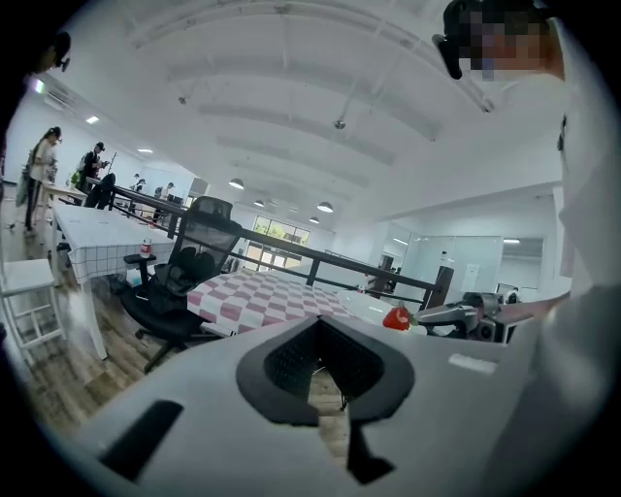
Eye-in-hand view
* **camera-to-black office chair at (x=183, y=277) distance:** 0.7 m.
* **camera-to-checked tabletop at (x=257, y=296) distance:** 0.7 m.
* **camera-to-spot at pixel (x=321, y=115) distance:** 2.7 m.
